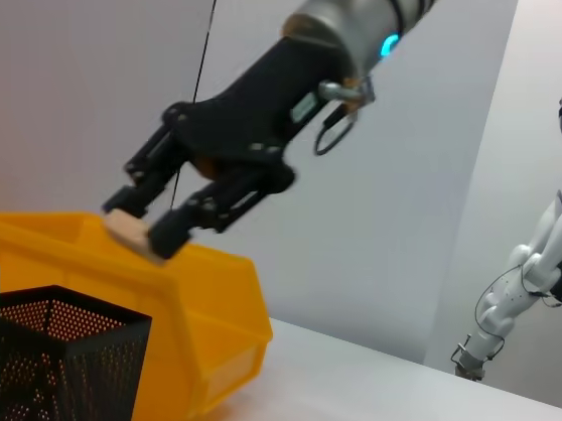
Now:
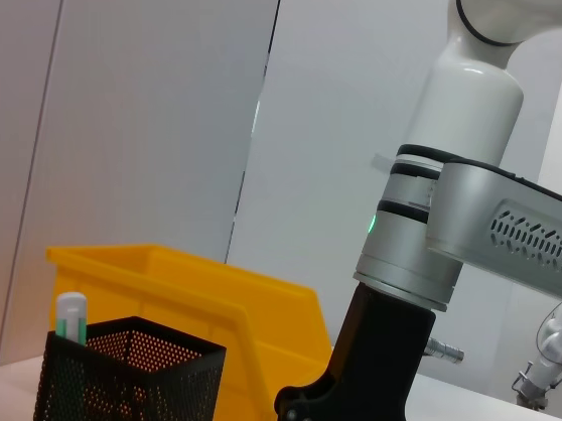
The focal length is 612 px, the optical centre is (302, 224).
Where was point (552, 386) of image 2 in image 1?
[489, 357]
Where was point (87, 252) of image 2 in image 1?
[9, 219]
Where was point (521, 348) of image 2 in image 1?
[461, 321]
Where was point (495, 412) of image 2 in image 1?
[430, 381]
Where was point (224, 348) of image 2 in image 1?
[149, 318]
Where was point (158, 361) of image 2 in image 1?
[80, 331]
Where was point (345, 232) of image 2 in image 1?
[289, 204]
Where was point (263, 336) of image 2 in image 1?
[199, 308]
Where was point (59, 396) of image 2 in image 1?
out of view
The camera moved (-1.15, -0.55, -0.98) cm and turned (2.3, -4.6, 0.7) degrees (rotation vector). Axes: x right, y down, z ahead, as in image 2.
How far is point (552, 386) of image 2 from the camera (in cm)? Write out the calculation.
Same point in image 1: (489, 357)
Lens distortion: small
Corrected for the turn = (489, 357) rotated by (-2.3, 4.6, -0.7) degrees = (548, 385)
Parallax in x = 548 - 552 = -4 px, too small to triangulate
Depth: about 197.7 cm
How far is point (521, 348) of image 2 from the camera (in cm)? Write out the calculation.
Same point in image 1: (461, 321)
Lens distortion: small
Corrected for the turn = (461, 321) rotated by (-2.3, 4.6, -0.7) degrees = (517, 347)
Parallax in x = 517 - 521 = -4 px, too small to triangulate
Depth: about 243.0 cm
